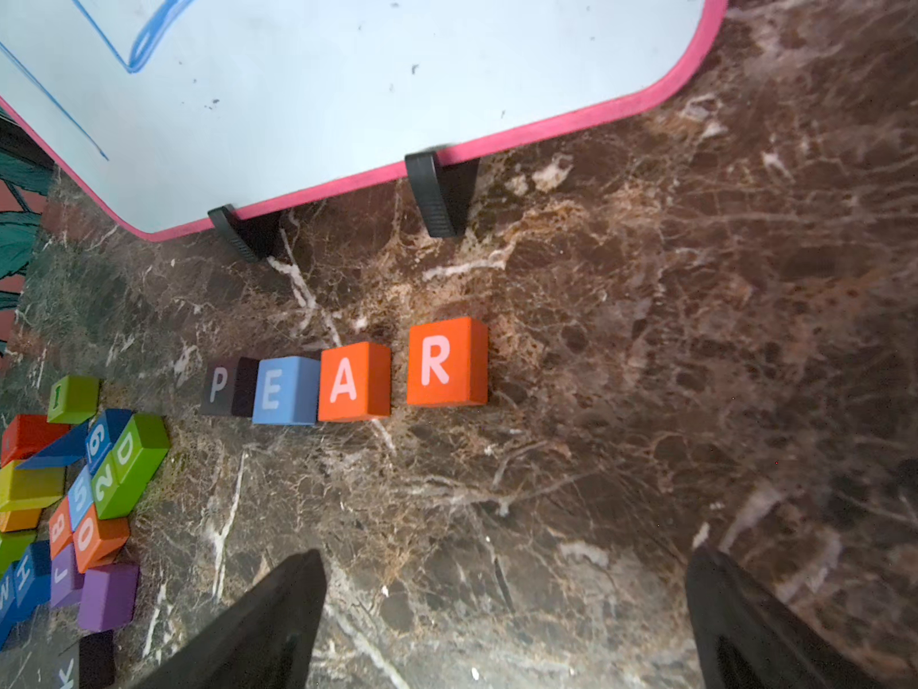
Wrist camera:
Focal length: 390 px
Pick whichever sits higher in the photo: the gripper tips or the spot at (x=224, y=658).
In the photo, the gripper tips appear higher than the spot at (x=224, y=658).
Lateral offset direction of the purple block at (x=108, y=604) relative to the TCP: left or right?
Going by the photo, left.
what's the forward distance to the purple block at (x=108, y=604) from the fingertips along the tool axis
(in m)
0.077 metres ahead.
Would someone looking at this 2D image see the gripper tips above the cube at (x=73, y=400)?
No.
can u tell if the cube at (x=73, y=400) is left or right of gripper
Left.
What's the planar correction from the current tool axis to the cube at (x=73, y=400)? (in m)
The gripper should go 0.330 metres to the left and 0.075 metres down.
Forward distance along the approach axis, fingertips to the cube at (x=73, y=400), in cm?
The cube at (x=73, y=400): 18.6 centimetres.
